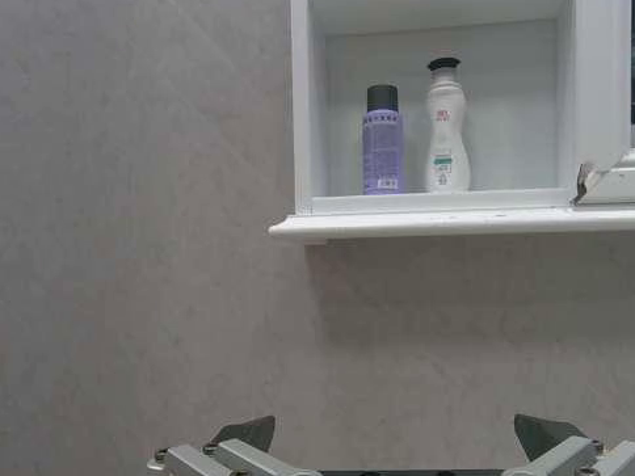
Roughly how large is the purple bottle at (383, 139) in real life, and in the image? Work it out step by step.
Actual size ≈ 11.9 cm
Edges: (383, 85), (383, 193)
Apparent size = 193 - 85 = 108 px
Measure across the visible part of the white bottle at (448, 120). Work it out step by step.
Actual size ≈ 13.9 cm
Edges: (448, 58), (448, 190)
Apparent size = 190 - 58 = 132 px
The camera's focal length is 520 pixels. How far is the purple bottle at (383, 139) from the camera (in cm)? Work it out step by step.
Depth = focal length × actual size / apparent size = 520 × 11.9 / 108 = 57.3 cm
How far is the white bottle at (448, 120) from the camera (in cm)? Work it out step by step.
Depth = focal length × actual size / apparent size = 520 × 13.9 / 132 = 54.8 cm
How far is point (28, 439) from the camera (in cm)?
68.4
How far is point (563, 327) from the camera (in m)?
0.599
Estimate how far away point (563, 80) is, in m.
0.568
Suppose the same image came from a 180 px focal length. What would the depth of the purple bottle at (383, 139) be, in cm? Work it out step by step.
Depth = focal length × actual size / apparent size = 180 × 11.9 / 108 = 19.8 cm
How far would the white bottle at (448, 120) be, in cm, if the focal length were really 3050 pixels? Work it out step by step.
Depth = focal length × actual size / apparent size = 3050 × 13.9 / 132 = 321.2 cm
